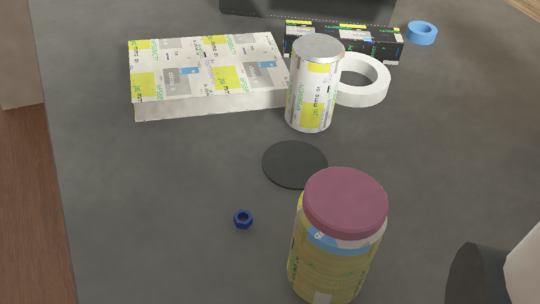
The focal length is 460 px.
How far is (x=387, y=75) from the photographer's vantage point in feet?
2.316

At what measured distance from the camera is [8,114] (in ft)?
6.411

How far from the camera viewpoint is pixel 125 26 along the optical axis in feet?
2.621

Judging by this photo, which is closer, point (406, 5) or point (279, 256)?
point (279, 256)

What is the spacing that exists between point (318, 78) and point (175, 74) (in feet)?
0.702

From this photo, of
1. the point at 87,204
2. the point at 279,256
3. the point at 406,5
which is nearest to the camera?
the point at 279,256

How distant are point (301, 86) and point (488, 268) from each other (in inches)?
14.39

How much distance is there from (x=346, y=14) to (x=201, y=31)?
0.264 m

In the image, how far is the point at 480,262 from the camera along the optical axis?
0.261 meters

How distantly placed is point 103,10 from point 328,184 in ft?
2.049

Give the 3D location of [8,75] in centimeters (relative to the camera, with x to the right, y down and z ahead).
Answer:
(-105.7, -31.1, 187.1)

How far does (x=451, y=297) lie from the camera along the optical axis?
11.67 inches

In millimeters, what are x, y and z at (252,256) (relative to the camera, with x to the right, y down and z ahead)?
(-19, 111, 488)

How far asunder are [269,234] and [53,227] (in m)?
1.301

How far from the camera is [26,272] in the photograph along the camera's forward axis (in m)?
1.443

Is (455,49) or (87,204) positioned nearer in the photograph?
(87,204)

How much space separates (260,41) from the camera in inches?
28.75

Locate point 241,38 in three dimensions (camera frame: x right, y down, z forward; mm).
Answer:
(-45, -182, 735)

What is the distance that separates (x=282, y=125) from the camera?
641 millimetres

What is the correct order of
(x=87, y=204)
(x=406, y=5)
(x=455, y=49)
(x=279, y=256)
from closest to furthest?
(x=279, y=256) → (x=87, y=204) → (x=455, y=49) → (x=406, y=5)

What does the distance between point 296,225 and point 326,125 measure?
251mm

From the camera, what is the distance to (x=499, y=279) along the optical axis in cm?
25.1
